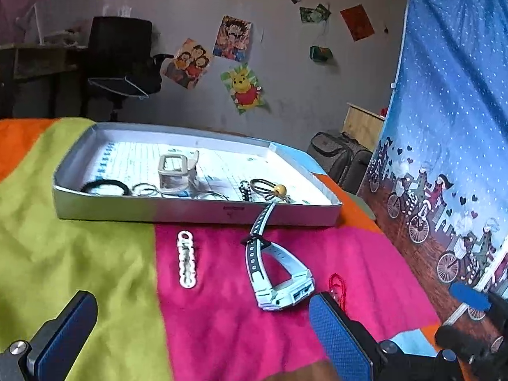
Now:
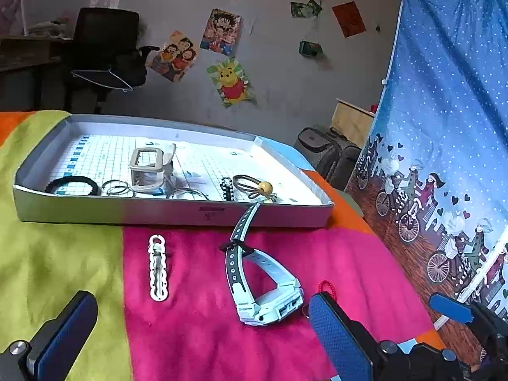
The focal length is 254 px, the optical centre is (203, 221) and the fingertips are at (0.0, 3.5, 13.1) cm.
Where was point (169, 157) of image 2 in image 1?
[193, 162]
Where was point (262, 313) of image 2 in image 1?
[278, 298]
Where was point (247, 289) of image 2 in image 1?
[265, 277]
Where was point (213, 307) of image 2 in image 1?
[235, 294]
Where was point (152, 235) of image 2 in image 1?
[181, 231]
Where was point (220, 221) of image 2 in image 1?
[240, 219]
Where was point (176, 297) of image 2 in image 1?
[203, 285]
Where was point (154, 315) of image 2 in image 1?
[184, 300]
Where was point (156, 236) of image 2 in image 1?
[184, 232]
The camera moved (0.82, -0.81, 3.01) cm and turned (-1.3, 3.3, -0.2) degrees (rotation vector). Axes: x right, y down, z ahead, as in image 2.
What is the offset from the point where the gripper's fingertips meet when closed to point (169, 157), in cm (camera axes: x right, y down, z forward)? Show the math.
In image 1: (193, 162)
Lens distortion: small
With the camera's turn undone = (193, 162) rotated by (1.3, -3.3, 0.2) degrees = (178, 156)
Parallax in x = 178 - 169 = 9 px, too small to triangulate
Depth ~ 27.9 cm
Right of the camera ~ -3.8 cm
Down from the camera ~ -7.3 cm
From the fingertips = (right, down, depth) - fingertips = (-3.8, -7.3, 27.9) - (0.0, 3.5, 13.1) = (-3.8, -10.8, 14.8) cm
Would the fingertips close on that exact spot? no
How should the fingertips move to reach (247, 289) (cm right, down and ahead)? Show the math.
In image 1: (265, 277)
Lens distortion: too large to triangulate
Depth ~ 18.3 cm
Right of the camera ~ 3.2 cm
Down from the camera ~ 5.1 cm
From the fingertips = (right, down, depth) - fingertips = (3.2, 5.1, 18.3) - (0.0, 3.5, 13.1) = (3.2, 1.6, 5.2) cm
Would the fingertips close on that exact spot? no
